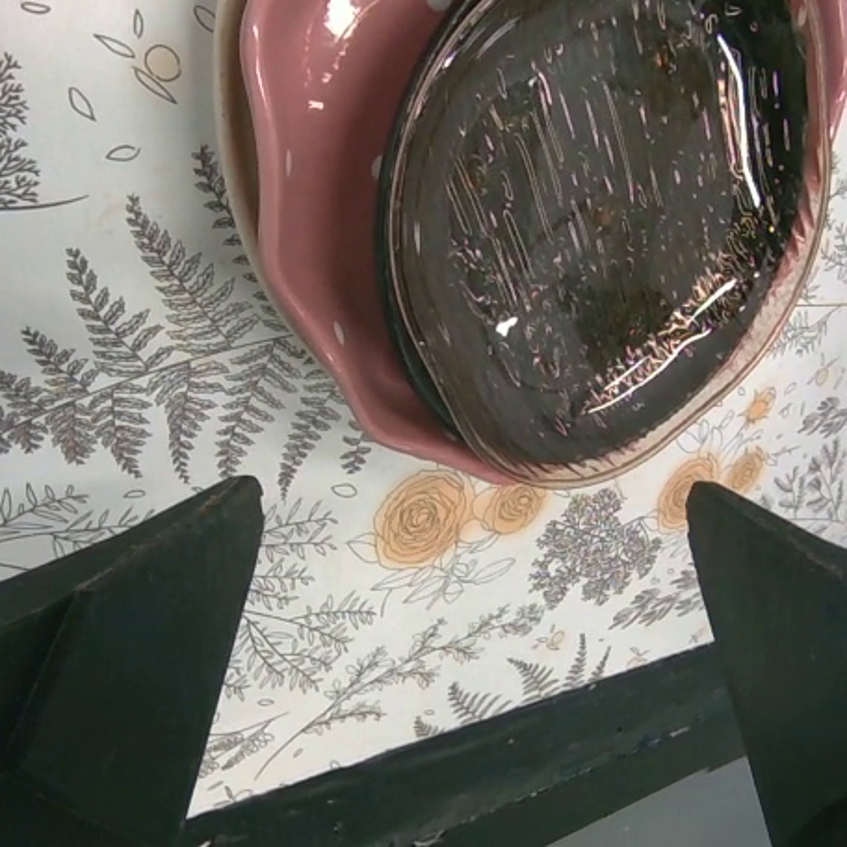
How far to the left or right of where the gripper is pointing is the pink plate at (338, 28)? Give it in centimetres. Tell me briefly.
From here, 2.9 centimetres to the left.

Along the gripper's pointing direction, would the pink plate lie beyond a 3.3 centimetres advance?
Yep

